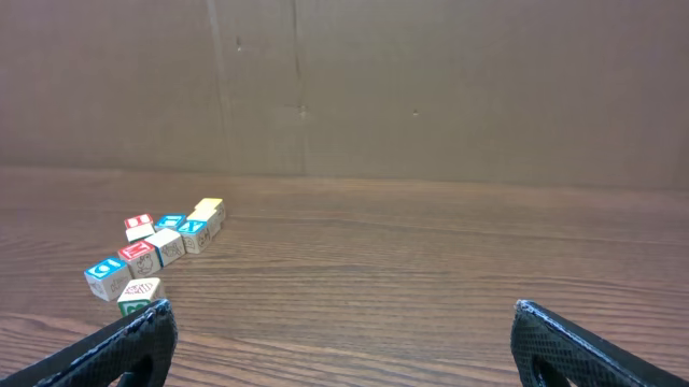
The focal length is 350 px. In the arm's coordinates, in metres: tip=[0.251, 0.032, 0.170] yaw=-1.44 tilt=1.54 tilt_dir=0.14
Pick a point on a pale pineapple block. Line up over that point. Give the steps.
Pale pineapple block: pixel (166, 240)
Going straight down, the gripper lands: below the image
Error right in the image: about -0.216 m
Error up in the image: about 0.275 m
Image right, in the arm's axes = (cos(yaw), sin(yaw)) = (cos(-1.44), sin(-1.44)) = (0.130, -0.991)
Image up, in the arm's axes = (-sin(yaw), cos(yaw)) = (0.991, 0.130)
Move = error right * image right + error up * image up = -0.216 * (0.130, -0.991) + 0.275 * (0.991, 0.130) = (0.244, 0.250) m
Goal = tip + move = (0.251, 0.032) + (0.244, 0.250) = (0.495, 0.282) m
Distance to move = sqrt(0.244^2 + 0.250^2) = 0.349 m
Lined up to begin with (within 0.02 m)? 0.349 >= 0.02, so no
